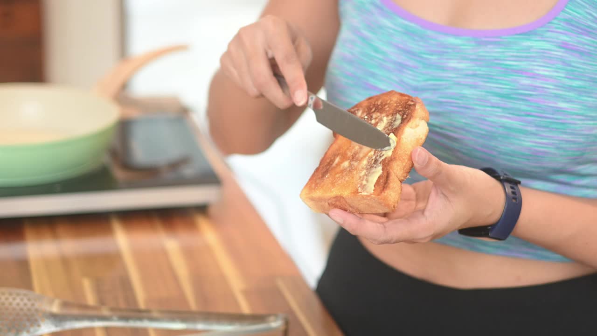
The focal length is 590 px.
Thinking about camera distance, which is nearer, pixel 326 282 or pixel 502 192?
pixel 502 192

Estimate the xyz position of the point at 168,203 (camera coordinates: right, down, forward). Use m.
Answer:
(-0.26, 0.07, 1.19)

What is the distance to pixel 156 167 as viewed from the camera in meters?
1.28

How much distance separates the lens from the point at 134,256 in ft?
3.46

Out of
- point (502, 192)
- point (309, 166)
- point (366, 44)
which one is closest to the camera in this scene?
point (502, 192)

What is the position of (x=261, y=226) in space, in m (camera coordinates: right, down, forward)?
(-0.07, 0.12, 1.18)

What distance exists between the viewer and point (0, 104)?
1.36m

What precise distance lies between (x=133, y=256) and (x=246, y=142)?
0.29m

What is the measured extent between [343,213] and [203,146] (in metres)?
0.87

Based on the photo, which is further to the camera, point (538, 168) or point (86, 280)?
point (86, 280)

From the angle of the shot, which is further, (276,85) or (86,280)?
(86,280)

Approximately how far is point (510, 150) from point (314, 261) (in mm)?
984

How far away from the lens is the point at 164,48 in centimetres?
167

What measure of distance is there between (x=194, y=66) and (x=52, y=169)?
1.64m

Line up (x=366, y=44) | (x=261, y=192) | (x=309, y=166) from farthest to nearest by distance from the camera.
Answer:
(x=261, y=192) > (x=309, y=166) > (x=366, y=44)

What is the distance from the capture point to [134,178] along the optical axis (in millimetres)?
1225

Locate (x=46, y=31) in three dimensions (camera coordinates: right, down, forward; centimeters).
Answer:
(-152, -82, 355)

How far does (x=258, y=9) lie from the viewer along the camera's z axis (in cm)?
222

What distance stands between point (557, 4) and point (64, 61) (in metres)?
3.41

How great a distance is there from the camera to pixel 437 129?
2.85 ft

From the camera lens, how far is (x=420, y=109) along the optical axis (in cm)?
73

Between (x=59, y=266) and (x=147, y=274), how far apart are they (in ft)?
0.49

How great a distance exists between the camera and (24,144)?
110 cm
